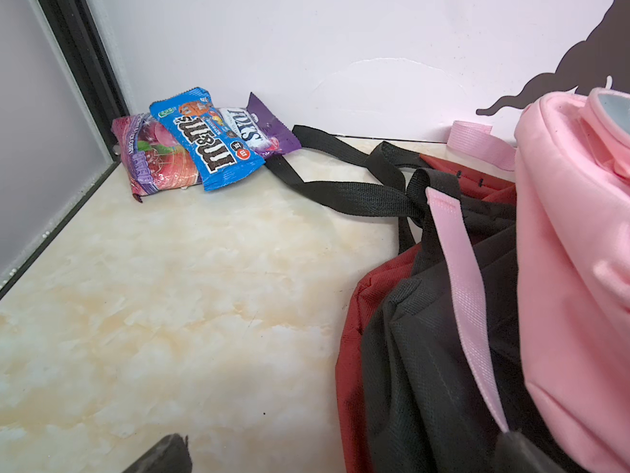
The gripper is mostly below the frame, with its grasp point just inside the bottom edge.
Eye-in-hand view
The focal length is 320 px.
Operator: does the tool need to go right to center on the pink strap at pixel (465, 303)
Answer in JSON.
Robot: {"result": true}
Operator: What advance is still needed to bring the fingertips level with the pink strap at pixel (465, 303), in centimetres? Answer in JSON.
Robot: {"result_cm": 6.4}
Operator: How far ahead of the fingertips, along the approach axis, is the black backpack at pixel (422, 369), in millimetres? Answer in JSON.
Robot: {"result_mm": 34}
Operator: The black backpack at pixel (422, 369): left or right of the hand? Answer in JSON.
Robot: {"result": "right"}
